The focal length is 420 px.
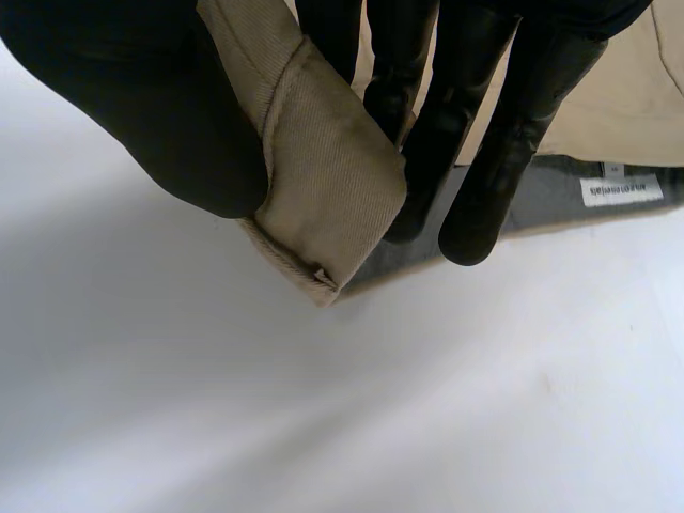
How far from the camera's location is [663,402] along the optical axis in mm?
248

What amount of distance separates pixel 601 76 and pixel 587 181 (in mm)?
81

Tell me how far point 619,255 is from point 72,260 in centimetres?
29.0

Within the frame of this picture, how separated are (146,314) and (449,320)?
0.136 m

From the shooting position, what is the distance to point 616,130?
273 millimetres

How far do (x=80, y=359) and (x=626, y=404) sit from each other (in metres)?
0.277

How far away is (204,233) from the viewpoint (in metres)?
0.174

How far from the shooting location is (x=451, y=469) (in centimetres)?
19.4

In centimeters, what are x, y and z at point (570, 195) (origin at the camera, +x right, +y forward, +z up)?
(13.9, 25.0, 3.5)

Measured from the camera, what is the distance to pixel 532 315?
0.738ft

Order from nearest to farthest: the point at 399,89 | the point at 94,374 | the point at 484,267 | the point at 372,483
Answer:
1. the point at 399,89
2. the point at 94,374
3. the point at 372,483
4. the point at 484,267

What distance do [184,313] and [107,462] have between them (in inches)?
2.32

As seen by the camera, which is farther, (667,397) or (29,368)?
(667,397)

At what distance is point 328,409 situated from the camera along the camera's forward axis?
179 mm

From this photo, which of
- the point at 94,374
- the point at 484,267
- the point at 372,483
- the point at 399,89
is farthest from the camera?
the point at 484,267

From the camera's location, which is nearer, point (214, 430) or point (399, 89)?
point (399, 89)

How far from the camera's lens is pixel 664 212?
0.913 ft

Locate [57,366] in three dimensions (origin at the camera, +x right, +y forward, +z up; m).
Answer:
(-0.101, 0.150, -0.041)

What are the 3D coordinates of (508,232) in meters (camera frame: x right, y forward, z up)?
(0.093, 0.229, 0.011)

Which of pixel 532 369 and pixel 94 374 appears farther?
pixel 532 369

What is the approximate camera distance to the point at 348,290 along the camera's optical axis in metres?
0.191

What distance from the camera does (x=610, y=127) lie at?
0.272 meters

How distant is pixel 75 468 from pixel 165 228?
3.63 inches
